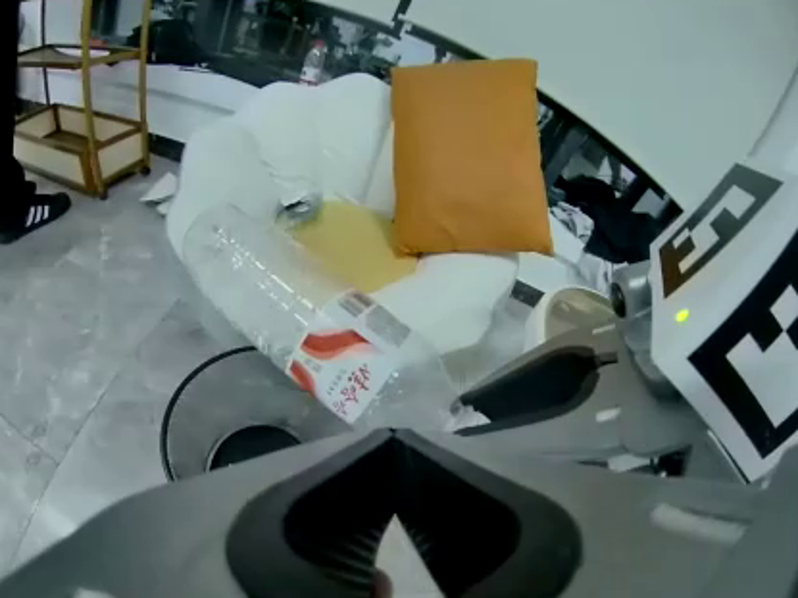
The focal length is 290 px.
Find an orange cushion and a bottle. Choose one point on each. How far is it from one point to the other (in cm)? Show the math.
Orange cushion: pixel (468, 164), depth ≈ 62.5 cm
Bottle: pixel (360, 362), depth ≈ 14.2 cm
Offset across the image ≈ 37.1 cm
Depth offset = 62.5 - 14.2 = 48.3 cm
Straight-line distance = √(offset across the image² + depth offset²) = √(37.1² + 48.3²) = 60.9 cm
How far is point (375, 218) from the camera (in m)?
0.81
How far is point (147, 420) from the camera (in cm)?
42.5
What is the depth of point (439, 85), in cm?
64.4
